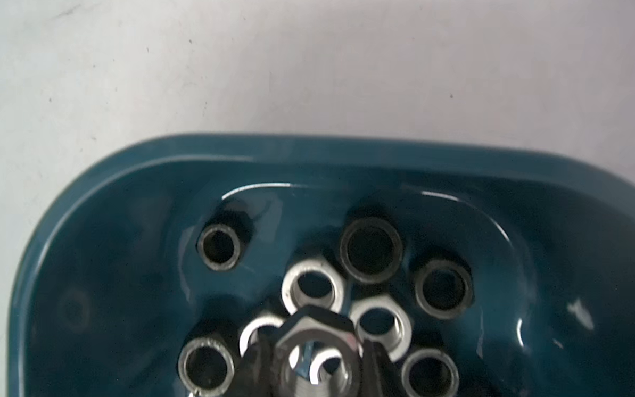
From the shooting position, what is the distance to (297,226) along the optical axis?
0.463ft

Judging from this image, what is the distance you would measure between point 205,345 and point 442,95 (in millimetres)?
125

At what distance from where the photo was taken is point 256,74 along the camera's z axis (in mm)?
138

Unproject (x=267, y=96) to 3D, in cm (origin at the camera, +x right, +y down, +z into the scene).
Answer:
(-1.9, -3.8, 13.8)

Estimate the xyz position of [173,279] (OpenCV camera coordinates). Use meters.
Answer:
(-0.057, 0.029, 0.147)

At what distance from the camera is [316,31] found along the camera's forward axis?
5.23 inches

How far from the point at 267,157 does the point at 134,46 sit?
0.344ft

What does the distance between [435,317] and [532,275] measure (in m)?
0.04

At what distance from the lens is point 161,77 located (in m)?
0.14

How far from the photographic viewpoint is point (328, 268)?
13.1 centimetres

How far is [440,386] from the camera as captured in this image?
135 mm

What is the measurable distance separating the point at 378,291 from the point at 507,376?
0.06m

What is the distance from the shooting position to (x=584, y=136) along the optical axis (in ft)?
0.42

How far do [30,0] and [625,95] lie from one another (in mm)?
235

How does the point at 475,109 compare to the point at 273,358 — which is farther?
the point at 475,109

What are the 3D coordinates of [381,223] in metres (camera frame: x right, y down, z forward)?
(0.022, 0.007, 0.127)

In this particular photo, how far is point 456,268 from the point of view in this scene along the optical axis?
5.01 inches

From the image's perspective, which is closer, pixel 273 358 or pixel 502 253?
pixel 273 358

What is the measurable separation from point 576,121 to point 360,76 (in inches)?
3.14

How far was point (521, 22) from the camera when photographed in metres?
0.12
